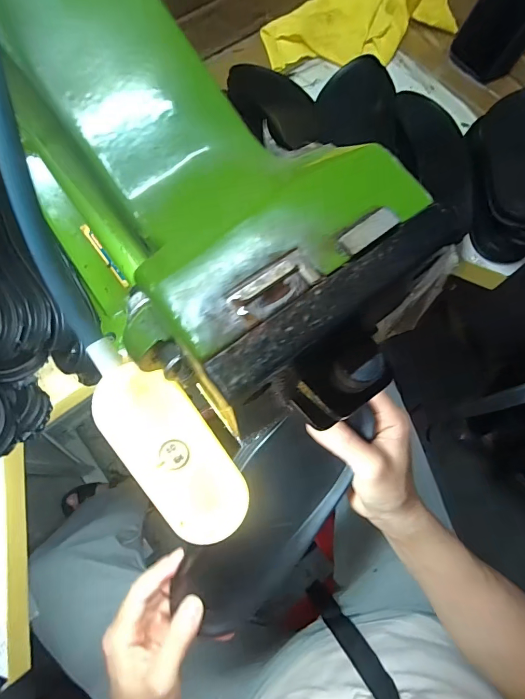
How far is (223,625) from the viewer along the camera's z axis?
32.0 centimetres

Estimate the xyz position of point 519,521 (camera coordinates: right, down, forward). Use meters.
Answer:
(0.723, 0.487, 1.082)

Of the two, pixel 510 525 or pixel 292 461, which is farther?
pixel 510 525

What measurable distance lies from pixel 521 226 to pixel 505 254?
0.043 meters

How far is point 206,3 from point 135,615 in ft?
2.651

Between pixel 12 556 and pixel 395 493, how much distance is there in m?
0.381

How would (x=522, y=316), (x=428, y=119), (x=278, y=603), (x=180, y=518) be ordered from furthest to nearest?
(x=522, y=316) → (x=278, y=603) → (x=428, y=119) → (x=180, y=518)

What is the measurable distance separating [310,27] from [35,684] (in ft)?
4.561

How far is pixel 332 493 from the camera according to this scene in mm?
299

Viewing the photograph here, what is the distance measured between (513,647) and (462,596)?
0.196ft

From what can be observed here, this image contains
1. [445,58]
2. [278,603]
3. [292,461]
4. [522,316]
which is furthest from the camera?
[522,316]

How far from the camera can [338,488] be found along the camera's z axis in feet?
0.982

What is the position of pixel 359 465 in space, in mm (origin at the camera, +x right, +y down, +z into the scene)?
(70, 85, 280)

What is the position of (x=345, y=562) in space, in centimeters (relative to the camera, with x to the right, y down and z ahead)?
(11.4, 29.4, 52.6)

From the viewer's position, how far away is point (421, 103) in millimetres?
537

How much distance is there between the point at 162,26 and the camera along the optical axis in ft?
0.452

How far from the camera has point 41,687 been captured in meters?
0.838

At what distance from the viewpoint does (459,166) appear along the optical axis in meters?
0.484

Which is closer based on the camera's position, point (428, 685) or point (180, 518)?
point (180, 518)

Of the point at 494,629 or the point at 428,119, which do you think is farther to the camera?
the point at 428,119

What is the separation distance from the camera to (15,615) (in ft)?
1.234

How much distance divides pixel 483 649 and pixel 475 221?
0.460 metres

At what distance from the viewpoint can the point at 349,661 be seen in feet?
1.229
